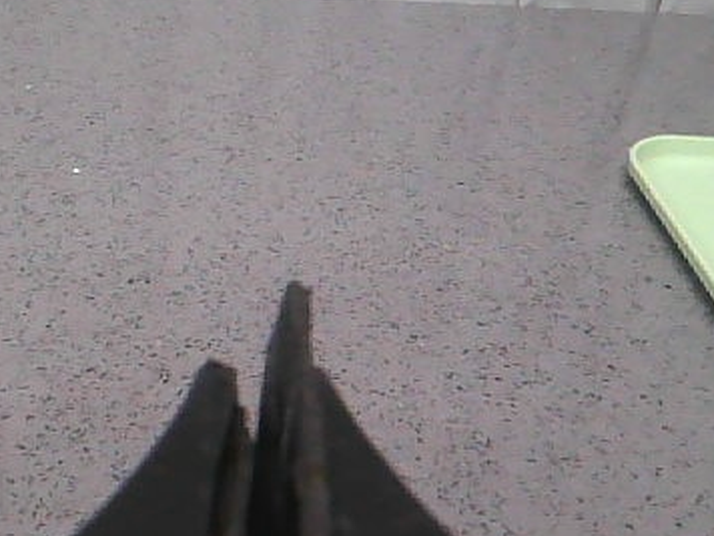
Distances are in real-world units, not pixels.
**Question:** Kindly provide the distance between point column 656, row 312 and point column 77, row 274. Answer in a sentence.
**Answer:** The distance is about 10.0 inches.

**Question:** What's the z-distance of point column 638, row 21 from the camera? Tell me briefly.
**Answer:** Close to 30.1 inches.

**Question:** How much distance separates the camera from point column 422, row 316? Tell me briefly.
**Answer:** 16.8 inches or so.

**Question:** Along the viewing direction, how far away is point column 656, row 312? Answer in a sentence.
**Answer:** The depth is 17.7 inches.

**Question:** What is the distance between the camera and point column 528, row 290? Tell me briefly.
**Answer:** Approximately 17.8 inches.

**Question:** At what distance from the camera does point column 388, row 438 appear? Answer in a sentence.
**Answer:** It's 14.3 inches away.

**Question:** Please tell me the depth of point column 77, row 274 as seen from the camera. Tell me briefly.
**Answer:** 16.7 inches.

